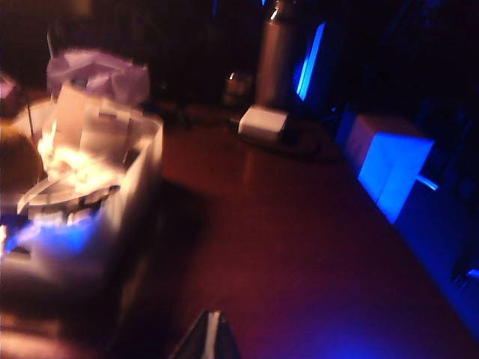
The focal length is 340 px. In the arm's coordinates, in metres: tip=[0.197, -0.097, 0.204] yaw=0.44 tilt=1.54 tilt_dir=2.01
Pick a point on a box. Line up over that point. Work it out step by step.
Box: at (112, 194)
Spot straight below the gripper: below the image
Error right in the image ≈ -0.099 m
Error up in the image ≈ 0.180 m
Image right, in the arm's axes = (cos(yaw), sin(yaw)) = (cos(0.44), sin(0.44)) = (0.905, 0.426)
Image up, in the arm's axes = (-sin(yaw), cos(yaw)) = (-0.426, 0.905)
Move = error right × image right + error up × image up = -0.099 × (0.905, 0.426) + 0.180 × (-0.426, 0.905) = (-0.166, 0.121) m
Target = tip + move = (0.197, -0.097) + (-0.166, 0.121) = (0.031, 0.024) m
Length of the move = √((-0.166)² + 0.121²) = 0.205 m
Lined up before the move (within 0.02 m)? 0.205 ≥ 0.02, so no
